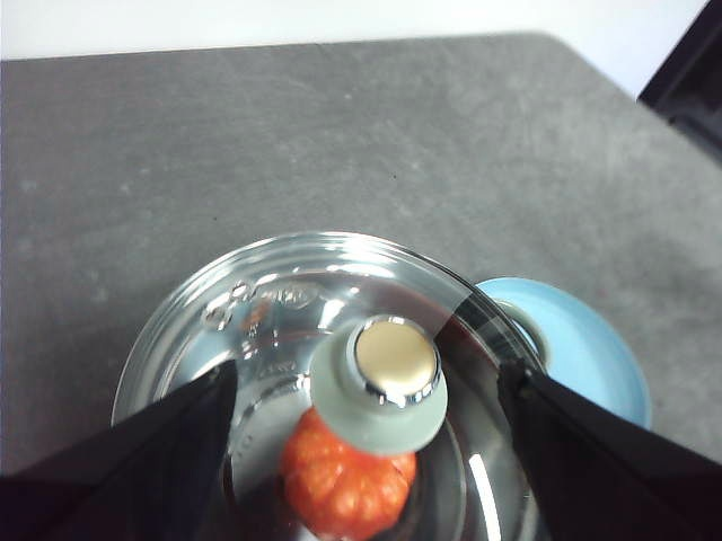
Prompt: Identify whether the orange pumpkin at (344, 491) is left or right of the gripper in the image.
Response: Left.

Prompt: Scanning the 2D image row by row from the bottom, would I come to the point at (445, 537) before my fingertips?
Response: Yes.

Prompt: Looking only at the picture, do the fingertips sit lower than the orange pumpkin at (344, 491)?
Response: No.

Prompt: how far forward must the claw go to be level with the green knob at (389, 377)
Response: 0.082 m.

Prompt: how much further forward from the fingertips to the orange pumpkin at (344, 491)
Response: 0.091 m.

